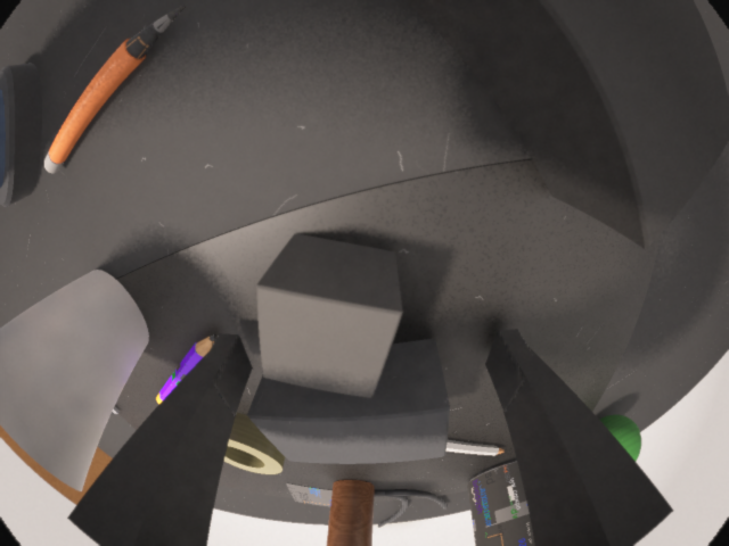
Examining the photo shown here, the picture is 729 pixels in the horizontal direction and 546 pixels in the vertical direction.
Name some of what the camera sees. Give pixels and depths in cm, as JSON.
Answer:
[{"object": "pencil", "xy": [187, 365], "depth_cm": 10.4}, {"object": "block", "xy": [358, 421], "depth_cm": 7.3}, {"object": "card", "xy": [310, 495], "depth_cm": 21.5}, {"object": "can", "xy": [500, 506], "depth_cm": 13.1}, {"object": "cylinder", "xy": [351, 513], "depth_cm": 15.0}, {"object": "cup", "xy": [95, 365], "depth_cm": 6.5}]

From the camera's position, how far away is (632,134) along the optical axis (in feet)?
0.078

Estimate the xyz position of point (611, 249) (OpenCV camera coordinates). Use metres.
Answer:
(0.096, -0.009, 0.075)

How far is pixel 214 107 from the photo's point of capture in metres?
0.063

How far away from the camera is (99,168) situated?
0.069 m

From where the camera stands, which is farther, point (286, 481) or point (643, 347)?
point (286, 481)

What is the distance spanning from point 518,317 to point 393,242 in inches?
2.27

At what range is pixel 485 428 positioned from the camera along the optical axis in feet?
0.432

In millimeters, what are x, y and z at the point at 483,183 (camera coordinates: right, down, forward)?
(34, -25, 69)

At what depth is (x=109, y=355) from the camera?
75 mm

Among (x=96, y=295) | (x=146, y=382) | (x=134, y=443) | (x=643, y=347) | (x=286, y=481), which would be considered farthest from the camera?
(x=286, y=481)

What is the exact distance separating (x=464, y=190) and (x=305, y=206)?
46 mm

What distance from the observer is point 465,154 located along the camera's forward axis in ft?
0.223

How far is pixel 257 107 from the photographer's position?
63mm

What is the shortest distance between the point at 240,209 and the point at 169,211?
3.1 centimetres

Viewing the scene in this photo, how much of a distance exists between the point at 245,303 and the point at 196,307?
0.025 m

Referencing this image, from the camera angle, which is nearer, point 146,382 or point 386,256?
point 386,256

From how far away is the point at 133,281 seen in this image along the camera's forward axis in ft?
0.303
